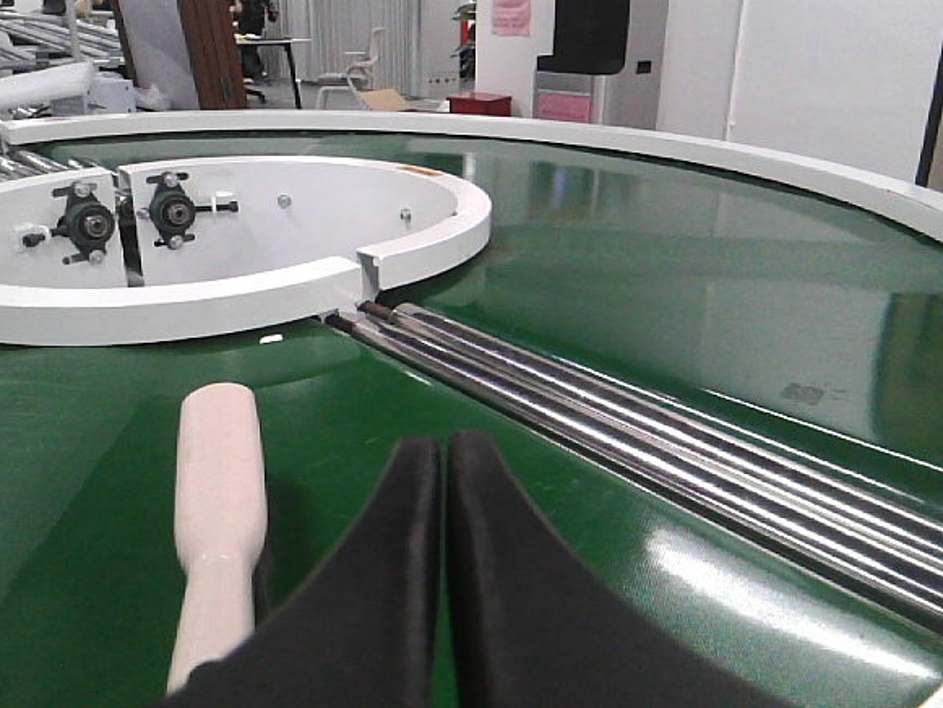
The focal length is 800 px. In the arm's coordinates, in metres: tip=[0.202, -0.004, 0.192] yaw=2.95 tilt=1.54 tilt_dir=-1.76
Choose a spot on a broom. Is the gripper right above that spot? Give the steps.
Broom: pixel (218, 479)
Where the gripper would land: below the picture
Error right in the picture ≈ -0.092 m
Error up in the picture ≈ 0.195 m
Picture right, in the arm's axes = (cos(yaw), sin(yaw)) = (cos(2.95), sin(2.95)) = (-0.982, 0.190)
Picture up, in the arm's axes = (-sin(yaw), cos(yaw)) = (-0.190, -0.982)
Move = error right × picture right + error up × picture up = -0.092 × (-0.982, 0.190) + 0.195 × (-0.190, -0.982) = (0.053, -0.209) m
Target = tip + move = (0.202, -0.004) + (0.053, -0.209) = (0.255, -0.213) m
Length of the move = √(0.053² + (-0.209)²) = 0.216 m
Lined up (within 0.02 m)? 0.216 ≥ 0.02, so no
